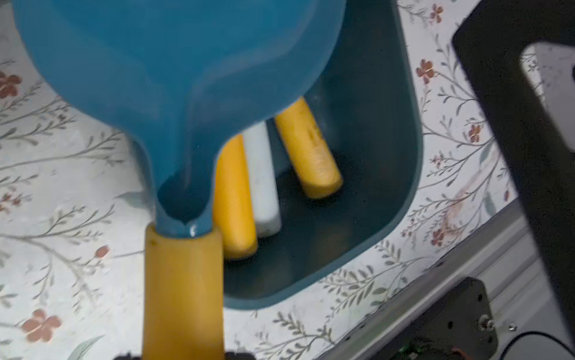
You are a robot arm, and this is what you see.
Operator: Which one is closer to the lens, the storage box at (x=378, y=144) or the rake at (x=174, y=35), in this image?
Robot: the rake
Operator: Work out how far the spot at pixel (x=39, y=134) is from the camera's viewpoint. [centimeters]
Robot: 18.1 centimeters
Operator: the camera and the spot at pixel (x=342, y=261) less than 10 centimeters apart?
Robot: nope
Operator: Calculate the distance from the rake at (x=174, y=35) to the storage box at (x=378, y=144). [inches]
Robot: 8.1 inches
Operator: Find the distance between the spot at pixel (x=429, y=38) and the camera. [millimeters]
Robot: 337 millimeters
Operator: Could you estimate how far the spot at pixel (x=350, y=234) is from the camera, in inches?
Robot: 9.5 inches
